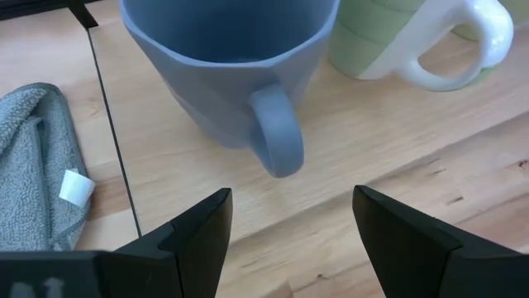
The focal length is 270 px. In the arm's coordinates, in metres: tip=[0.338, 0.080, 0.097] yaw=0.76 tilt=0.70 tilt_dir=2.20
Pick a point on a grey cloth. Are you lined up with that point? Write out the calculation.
Grey cloth: pixel (41, 219)
Spot straight below the gripper: (266, 223)
Gap right in the picture ≈ -0.163 m
Gap up in the picture ≈ 0.001 m
Picture right, in the arm's axes = (cos(yaw), sin(yaw)) = (cos(0.76), sin(0.76)) = (0.725, 0.689)
Picture up, in the arm's axes = (-sin(yaw), cos(yaw)) = (-0.689, 0.725)
Move = gap right * picture right + gap up * picture up = -0.163 * (0.725, 0.689) + 0.001 * (-0.689, 0.725) = (-0.119, -0.112) m
Target = tip + move = (0.338, 0.080) + (-0.119, -0.112) = (0.219, -0.032) m
Distance to move = sqrt((-0.119)^2 + (-0.112)^2) = 0.163 m
Lined up (within 0.02 m)? 0.163 >= 0.02, so no
